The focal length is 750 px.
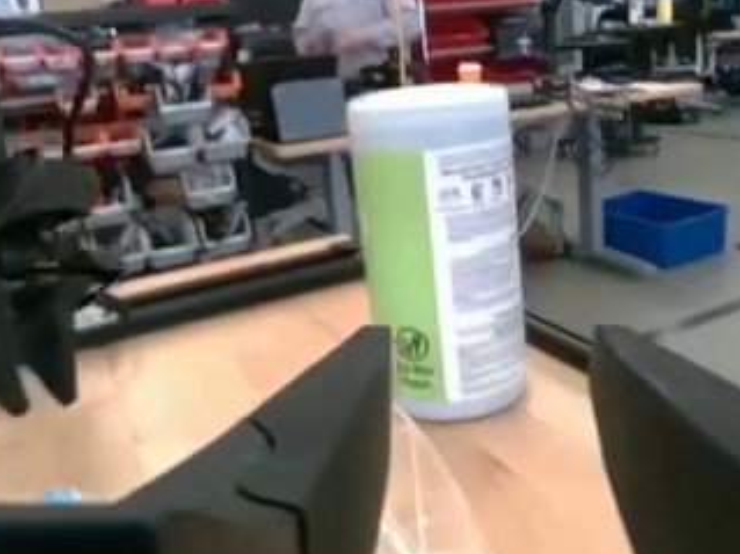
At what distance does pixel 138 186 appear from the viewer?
234.0cm

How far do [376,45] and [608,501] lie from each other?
2.76 m

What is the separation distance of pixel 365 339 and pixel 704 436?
0.04 m

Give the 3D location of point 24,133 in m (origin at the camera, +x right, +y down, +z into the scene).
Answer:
(-1.006, -0.424, 2.228)

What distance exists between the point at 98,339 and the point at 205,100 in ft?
5.54

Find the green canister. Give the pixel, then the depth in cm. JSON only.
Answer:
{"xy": [444, 246], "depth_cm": 45.9}

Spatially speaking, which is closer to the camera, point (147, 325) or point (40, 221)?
point (40, 221)

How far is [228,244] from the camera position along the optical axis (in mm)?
2418

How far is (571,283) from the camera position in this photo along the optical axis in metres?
3.09

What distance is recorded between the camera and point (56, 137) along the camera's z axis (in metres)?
2.25

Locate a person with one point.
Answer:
(349, 1)

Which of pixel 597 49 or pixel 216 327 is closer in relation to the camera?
pixel 216 327

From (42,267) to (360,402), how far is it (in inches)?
17.25

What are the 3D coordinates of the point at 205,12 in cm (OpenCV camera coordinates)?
(-49.3, -79.8, 224.0)

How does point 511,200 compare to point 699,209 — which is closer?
point 511,200

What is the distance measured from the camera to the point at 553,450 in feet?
1.49

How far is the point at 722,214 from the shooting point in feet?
10.21

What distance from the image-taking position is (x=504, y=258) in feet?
1.56

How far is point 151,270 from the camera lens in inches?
91.77
